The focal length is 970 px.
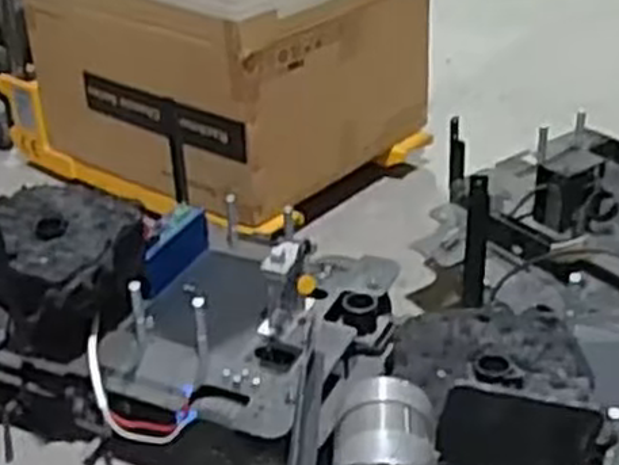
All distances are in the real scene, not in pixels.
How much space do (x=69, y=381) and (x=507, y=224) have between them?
71.1 cm

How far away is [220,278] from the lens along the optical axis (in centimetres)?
144.9

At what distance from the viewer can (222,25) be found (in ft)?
5.110

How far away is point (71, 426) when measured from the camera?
139.1cm

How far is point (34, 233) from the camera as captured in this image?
1.303 meters

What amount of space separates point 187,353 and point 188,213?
0.951 ft

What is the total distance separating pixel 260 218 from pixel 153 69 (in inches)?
13.27

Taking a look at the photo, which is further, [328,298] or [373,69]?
[373,69]

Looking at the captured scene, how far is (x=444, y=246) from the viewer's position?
5.123ft

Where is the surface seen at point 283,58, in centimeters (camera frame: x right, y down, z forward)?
(-4.4, -29.5, 164.0)

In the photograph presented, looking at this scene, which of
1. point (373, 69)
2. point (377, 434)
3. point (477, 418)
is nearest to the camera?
point (377, 434)

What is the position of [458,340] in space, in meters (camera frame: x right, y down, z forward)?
(0.164, 0.119, 1.066)

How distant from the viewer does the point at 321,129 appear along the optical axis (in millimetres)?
1782

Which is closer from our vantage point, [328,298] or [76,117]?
[328,298]

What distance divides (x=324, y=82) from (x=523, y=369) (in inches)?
33.42

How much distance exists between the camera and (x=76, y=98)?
1.994 m

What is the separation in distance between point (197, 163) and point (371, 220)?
40.1 centimetres

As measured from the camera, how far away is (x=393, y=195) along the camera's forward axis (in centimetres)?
198.9

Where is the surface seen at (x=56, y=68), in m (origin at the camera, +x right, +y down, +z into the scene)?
(-0.522, -0.338, 1.988)

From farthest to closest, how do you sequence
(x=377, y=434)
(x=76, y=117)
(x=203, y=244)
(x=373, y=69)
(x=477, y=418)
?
(x=76, y=117) → (x=373, y=69) → (x=203, y=244) → (x=477, y=418) → (x=377, y=434)

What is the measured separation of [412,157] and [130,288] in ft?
2.930

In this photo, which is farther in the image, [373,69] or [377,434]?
[373,69]

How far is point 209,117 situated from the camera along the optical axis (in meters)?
1.680
